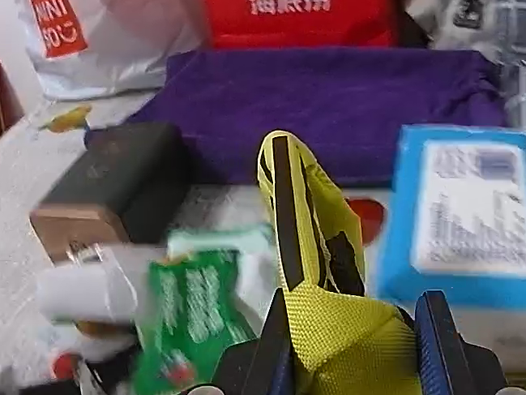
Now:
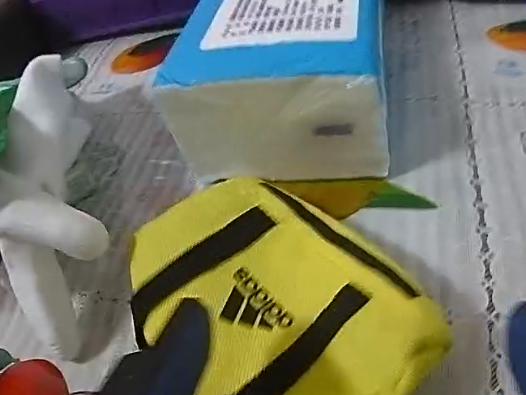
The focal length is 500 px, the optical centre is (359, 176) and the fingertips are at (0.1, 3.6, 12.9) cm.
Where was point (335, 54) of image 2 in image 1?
out of view
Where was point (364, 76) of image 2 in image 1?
out of view
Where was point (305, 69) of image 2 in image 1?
[502, 303]
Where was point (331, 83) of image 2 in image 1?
[522, 316]
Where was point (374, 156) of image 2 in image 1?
out of view
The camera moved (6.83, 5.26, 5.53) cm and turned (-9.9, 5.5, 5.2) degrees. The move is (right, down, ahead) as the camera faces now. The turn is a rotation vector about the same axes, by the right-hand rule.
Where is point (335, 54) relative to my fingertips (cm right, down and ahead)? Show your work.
Match in image 1: out of view, so can't triangulate
Estimated depth ≈ 18.0 cm
Right of the camera = (x - centre x) * depth / focal length = (335 - 359) * 18.0 / 500 = -0.9 cm
Down from the camera = (y - centre y) * depth / focal length = (54 - 176) * 18.0 / 500 = -4.4 cm
From the fingertips = (right, down, depth) - fingertips = (-0.9, -4.4, 18.0) - (0.1, 3.6, 12.9) = (-1.0, -8.0, 5.1) cm
Is that point where the fingertips would close? no
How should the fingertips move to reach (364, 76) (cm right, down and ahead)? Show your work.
Match in image 1: out of view, so can't triangulate
Estimated depth ≈ 17.4 cm
Right of the camera = (x - centre x) * depth / focal length = (364 - 359) * 17.4 / 500 = 0.2 cm
Down from the camera = (y - centre y) * depth / focal length = (76 - 176) * 17.4 / 500 = -3.5 cm
From the fingertips = (right, down, depth) - fingertips = (0.2, -3.5, 17.4) - (0.1, 3.6, 12.9) = (0.1, -7.1, 4.5) cm
Is that point where the fingertips would close? no
